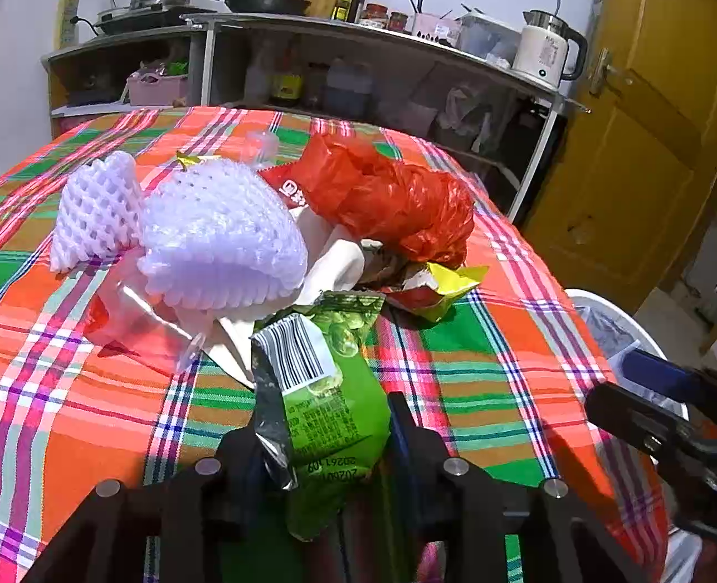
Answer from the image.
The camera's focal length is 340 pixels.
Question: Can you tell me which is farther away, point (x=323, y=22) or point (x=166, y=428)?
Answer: point (x=323, y=22)

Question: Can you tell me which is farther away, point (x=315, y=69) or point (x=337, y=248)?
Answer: point (x=315, y=69)

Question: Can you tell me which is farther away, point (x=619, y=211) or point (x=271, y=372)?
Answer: point (x=619, y=211)

